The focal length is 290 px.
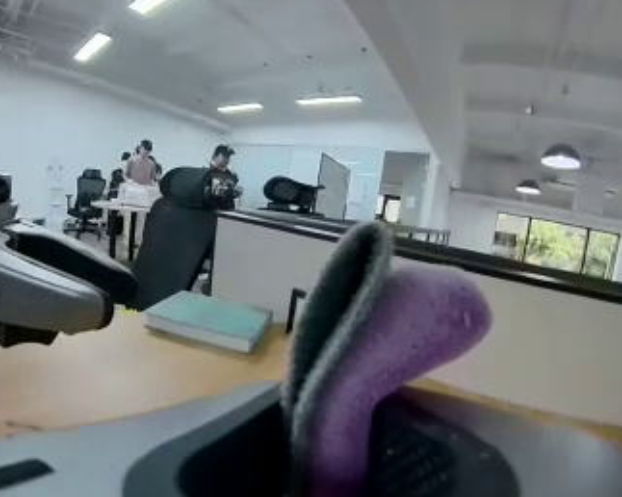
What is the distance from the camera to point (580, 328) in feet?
1.28

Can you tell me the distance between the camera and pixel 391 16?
1.29 m

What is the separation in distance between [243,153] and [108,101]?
2.74m

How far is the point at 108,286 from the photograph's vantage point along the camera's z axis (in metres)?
0.18

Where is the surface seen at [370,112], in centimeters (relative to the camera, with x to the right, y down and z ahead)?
(109.2, -250.9, 494.0)

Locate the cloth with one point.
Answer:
[374, 347]

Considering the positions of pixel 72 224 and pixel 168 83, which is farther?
pixel 168 83

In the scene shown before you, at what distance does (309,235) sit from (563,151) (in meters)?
3.90

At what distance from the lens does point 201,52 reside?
4.12 meters

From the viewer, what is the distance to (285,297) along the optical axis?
70.2 centimetres

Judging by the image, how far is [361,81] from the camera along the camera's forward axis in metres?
4.49

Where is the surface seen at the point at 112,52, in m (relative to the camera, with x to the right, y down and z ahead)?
(-3.509, -3.354, 3.886)

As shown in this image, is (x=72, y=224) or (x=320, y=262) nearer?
(x=320, y=262)

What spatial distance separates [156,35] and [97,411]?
522.6 cm

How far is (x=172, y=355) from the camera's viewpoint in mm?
497

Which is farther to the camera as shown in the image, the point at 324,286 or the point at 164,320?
the point at 164,320

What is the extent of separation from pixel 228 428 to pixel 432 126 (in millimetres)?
3744

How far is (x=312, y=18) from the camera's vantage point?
122.18 inches
